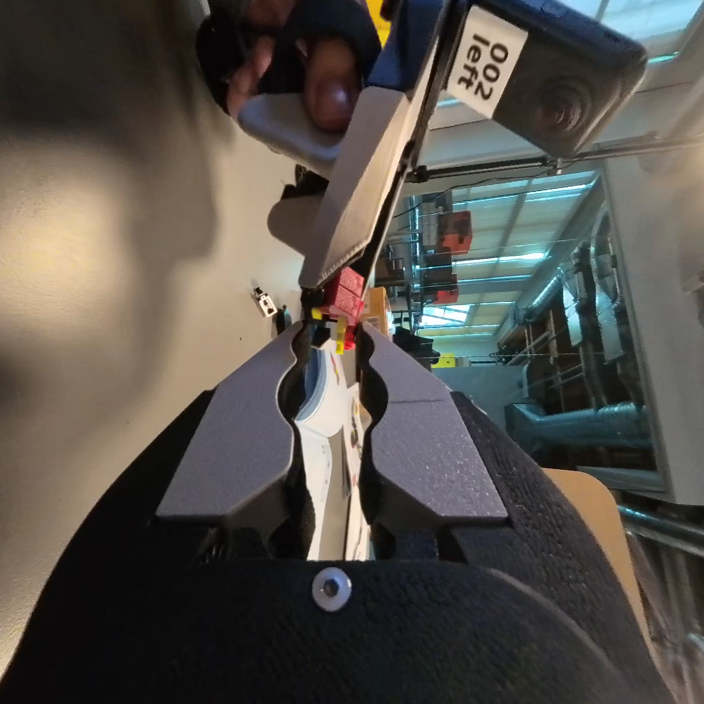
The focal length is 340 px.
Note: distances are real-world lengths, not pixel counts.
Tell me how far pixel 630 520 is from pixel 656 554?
0.432 m

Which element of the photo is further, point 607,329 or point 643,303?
point 607,329

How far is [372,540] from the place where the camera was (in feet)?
1.905

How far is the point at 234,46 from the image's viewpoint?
0.157 meters

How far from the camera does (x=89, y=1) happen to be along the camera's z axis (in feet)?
0.358

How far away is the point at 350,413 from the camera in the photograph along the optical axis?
1.577ft

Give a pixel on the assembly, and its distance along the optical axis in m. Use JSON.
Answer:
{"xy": [341, 302], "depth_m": 0.119}

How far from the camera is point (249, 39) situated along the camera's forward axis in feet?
0.499

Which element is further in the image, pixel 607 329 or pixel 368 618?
pixel 607 329

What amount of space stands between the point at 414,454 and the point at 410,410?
0.048 feet

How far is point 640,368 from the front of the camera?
8.787 feet

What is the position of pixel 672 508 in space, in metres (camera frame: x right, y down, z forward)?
(2.448, 1.213, 2.714)

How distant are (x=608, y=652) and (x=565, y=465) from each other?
5.843m

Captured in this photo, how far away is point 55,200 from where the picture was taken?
9.6 cm

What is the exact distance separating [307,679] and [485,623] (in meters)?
0.025

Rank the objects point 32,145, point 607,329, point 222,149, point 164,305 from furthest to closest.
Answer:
point 607,329 → point 222,149 → point 164,305 → point 32,145

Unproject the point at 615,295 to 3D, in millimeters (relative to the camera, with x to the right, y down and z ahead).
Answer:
(2569, -547, 3474)

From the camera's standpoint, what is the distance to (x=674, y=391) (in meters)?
2.512
